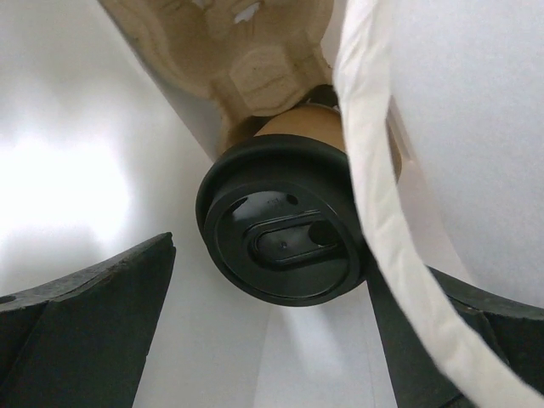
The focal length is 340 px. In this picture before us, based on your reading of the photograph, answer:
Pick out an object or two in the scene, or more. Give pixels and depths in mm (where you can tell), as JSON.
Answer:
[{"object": "beige moulded-pulp carrier", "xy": [246, 52]}, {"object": "round black lid", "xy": [286, 234], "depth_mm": 134}]

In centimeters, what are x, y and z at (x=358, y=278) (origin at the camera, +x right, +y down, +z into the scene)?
(3.2, 3.1, 13.5)

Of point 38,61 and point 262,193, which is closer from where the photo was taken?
point 262,193

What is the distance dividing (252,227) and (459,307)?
0.080 metres

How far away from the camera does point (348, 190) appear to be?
131mm

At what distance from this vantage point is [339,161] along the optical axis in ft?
0.430

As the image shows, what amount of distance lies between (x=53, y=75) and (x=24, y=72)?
1.3 cm

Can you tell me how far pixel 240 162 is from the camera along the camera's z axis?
0.133 m

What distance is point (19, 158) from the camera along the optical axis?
0.186 metres

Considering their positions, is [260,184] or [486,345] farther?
[260,184]

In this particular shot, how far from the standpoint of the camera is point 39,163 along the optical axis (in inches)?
7.51

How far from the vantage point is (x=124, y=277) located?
106mm

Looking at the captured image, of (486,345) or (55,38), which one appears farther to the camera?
(55,38)

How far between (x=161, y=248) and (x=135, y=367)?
4.5 centimetres

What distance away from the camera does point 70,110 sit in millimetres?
193

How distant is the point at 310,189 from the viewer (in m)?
0.121

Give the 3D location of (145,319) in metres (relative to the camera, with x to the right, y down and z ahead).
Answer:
(-0.049, 0.043, 0.123)
